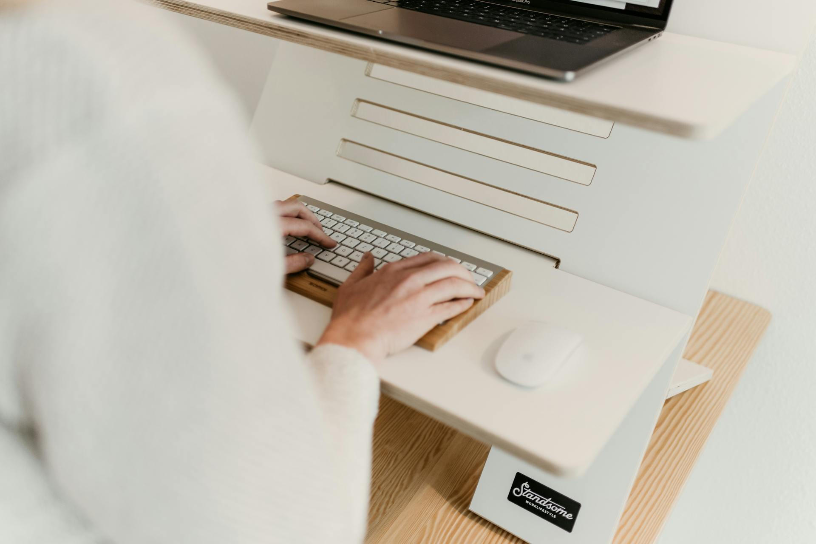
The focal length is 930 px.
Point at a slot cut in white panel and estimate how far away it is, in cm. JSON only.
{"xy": [476, 143], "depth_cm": 123.3}
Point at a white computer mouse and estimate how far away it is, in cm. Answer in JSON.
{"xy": [535, 353], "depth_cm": 96.5}
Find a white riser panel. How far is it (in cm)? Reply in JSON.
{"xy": [617, 211], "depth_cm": 113.0}
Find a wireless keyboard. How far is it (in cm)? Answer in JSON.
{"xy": [384, 253], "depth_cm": 112.2}
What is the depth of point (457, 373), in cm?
96.1
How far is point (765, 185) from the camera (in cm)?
138.4
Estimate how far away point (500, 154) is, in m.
1.214
